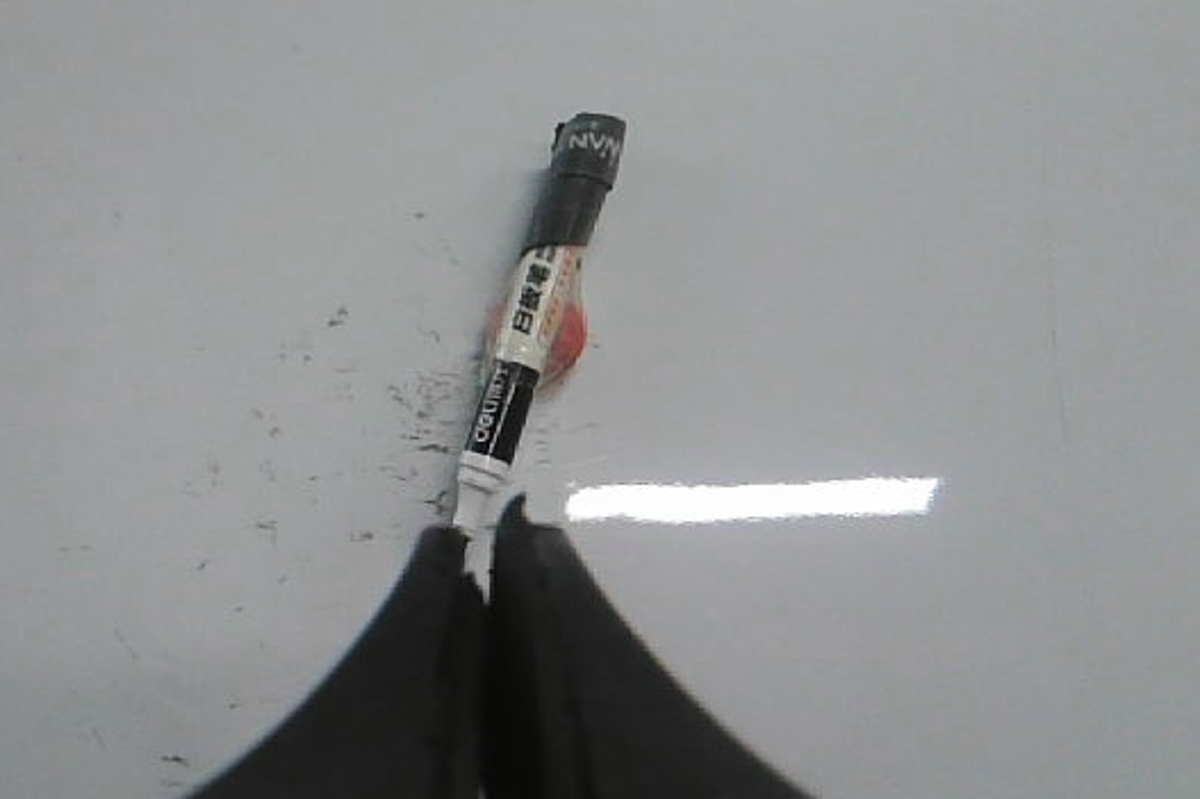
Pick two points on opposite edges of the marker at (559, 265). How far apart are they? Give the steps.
Physical size ≈ 12.6 cm
Opposite edges: (479, 525), (606, 116)
Apparent size = √((606 - 479)² + (525 - 116)²) = 428 px
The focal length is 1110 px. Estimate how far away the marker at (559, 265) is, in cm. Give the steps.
Distance = focal length × physical size / apparent size = 1110 × 12.6 / 428 = 32.7 cm
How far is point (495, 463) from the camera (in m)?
0.313
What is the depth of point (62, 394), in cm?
33.8
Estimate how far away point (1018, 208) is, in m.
0.351
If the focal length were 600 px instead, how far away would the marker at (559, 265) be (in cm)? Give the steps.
Distance = focal length × physical size / apparent size = 600 × 12.6 / 428 = 17.7 cm
